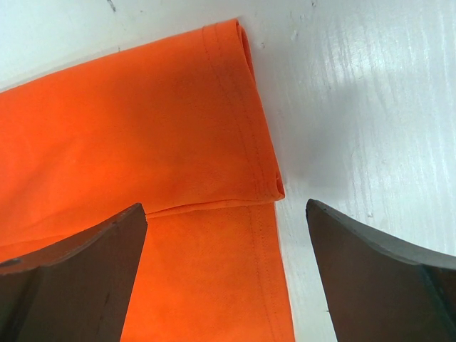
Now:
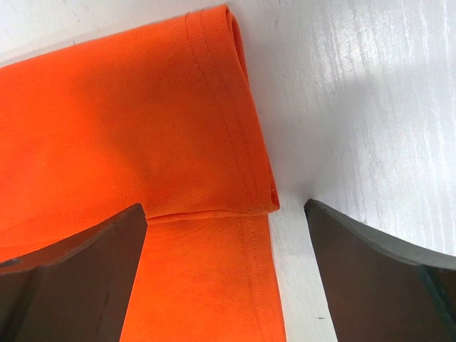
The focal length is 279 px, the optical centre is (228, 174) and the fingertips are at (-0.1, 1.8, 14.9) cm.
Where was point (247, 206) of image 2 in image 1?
[255, 194]
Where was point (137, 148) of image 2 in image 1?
[158, 144]
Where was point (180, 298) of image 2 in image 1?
[193, 288]
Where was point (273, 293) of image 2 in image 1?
[281, 282]
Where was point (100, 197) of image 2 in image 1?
[123, 190]
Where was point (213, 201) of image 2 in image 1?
[224, 191]
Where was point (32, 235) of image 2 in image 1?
[59, 227]
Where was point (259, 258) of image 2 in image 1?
[267, 247]
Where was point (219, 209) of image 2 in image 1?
[230, 199]
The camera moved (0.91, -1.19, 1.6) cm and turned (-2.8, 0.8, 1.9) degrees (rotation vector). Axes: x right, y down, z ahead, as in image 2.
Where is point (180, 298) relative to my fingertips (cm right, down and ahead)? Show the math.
In image 1: (193, 288)
Lens distortion: small
With the camera's turn undone = (193, 288) rotated by (2.8, -0.8, -1.9) degrees = (193, 274)
Disparity in y = 274 - 298 = -24 px
Pixels from centre = 274 - 174 = 100 px
Depth = (focal length * move down - pixels from centre * move ahead) / disparity = (279 * (-1.19) - 100 * 1.6) / (-24) = (-332.01 - 160) / (-24) = -492.01 / (-24) = 20.5 cm
Right of the camera = (x - centre x) * depth / focal length = (180 - 228) * 20.5 / 279 = -3.5 cm
Down from the camera = (y - centre y) * depth / focal length = (298 - 174) * 20.5 / 279 = 9.1 cm
Offset = (right, down, depth) - fingertips = (-3.5, 9.1, 20.5) - (-0.1, 1.8, 14.9) = (-3.4, 7.3, 5.6) cm
Between the fingers? no
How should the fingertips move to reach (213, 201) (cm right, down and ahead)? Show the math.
In image 1: (224, 191)
Lens distortion: small
With the camera's turn undone = (224, 191) rotated by (2.8, -0.8, -1.9) degrees = (220, 178)
Disparity in y = 178 - 201 = -23 px
Pixels from centre = 178 - 174 = 4 px
Depth = (focal length * move down - pixels from centre * move ahead) / disparity = (279 * (-1.19) - 4 * 1.6) / (-23) = (-332.01 - 6.4) / (-23) = -338.41 / (-23) = 14.7 cm
Right of the camera = (x - centre x) * depth / focal length = (213 - 228) * 14.7 / 279 = -0.8 cm
Down from the camera = (y - centre y) * depth / focal length = (201 - 174) * 14.7 / 279 = 1.4 cm
Offset = (right, down, depth) - fingertips = (-0.8, 1.4, 14.7) - (-0.1, 1.8, 14.9) = (-0.7, -0.4, -0.2) cm
Between the fingers? yes
